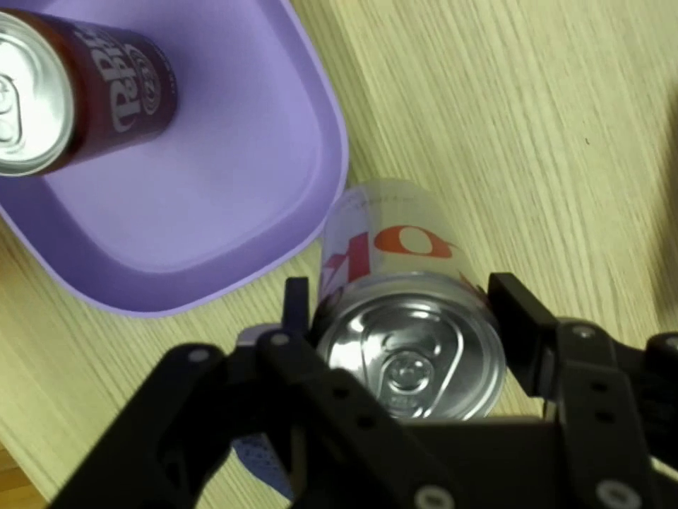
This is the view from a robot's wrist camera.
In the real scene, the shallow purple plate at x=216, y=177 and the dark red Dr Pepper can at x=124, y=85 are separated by 85 mm, point to point.
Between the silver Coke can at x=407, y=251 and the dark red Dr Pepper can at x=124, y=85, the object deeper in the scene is the dark red Dr Pepper can.
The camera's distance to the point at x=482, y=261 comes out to 292 mm.
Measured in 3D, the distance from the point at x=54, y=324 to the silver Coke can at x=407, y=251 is 256 mm.
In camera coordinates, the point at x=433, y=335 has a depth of 149 mm.
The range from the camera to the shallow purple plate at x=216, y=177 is 279 mm.
